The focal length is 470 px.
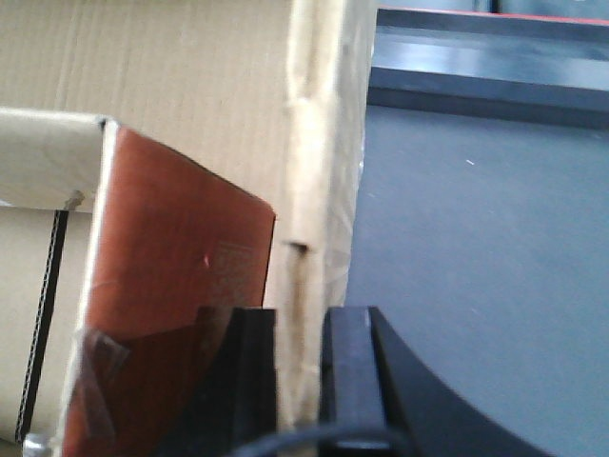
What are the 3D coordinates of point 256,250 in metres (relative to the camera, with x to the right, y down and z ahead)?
(-0.022, 0.018, 0.218)

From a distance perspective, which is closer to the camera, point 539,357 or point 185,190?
point 185,190

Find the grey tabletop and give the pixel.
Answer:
(477,238)

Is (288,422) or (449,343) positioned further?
(449,343)

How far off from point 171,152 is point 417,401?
0.090 meters

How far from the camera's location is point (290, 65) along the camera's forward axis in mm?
86

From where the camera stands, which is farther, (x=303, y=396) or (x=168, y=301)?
(x=168, y=301)

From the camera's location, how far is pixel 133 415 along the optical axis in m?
0.127

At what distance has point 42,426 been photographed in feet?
0.855

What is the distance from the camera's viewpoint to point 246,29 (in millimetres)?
288

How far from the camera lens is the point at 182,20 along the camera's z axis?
0.961ft

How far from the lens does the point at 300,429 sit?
0.081 meters

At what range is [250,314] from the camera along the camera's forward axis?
0.347ft

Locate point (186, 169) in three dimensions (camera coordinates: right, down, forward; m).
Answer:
(-0.035, -0.013, 0.139)

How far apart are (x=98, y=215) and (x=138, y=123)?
0.195 metres

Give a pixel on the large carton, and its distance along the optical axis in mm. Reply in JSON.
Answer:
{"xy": [163, 56], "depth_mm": 289}

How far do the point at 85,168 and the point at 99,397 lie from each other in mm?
83

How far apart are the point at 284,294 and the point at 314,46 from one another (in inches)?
1.85

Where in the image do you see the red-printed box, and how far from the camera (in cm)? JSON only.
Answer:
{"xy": [172, 238], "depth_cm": 13.5}

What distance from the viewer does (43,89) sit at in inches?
11.61
